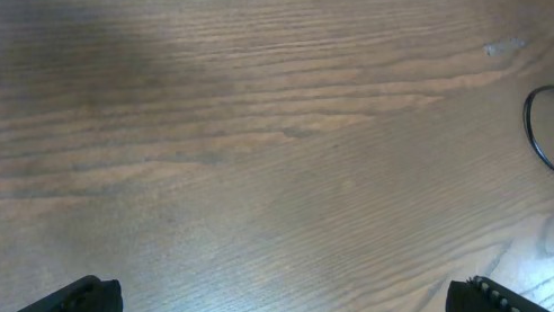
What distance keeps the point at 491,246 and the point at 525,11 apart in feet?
1.118

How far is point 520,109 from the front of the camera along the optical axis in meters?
0.463

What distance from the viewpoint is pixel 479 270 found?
38.6 centimetres

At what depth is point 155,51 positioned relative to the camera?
30.9 cm

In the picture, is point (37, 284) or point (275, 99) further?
point (275, 99)

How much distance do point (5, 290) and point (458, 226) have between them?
405 mm

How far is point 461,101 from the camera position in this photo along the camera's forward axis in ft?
1.400

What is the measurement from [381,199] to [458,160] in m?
0.119

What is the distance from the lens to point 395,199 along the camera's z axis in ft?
1.199

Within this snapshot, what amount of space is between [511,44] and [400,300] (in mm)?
374

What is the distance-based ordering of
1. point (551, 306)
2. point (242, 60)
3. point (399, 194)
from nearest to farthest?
1. point (242, 60)
2. point (399, 194)
3. point (551, 306)

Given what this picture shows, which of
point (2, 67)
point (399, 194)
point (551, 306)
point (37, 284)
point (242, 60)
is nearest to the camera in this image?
point (37, 284)

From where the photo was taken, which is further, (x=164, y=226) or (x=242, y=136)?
(x=242, y=136)

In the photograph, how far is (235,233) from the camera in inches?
11.88

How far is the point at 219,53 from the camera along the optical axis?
329mm

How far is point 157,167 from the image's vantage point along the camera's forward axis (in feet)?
0.951

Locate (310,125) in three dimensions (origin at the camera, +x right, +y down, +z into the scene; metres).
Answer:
(0.031, -0.028, 0.347)

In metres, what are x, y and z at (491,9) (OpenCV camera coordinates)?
(0.285, -0.195, 0.482)

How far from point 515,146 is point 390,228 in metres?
0.222

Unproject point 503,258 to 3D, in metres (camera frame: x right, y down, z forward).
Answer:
(0.258, 0.117, 0.403)

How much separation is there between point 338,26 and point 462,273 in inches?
11.47

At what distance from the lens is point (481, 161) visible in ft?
1.375
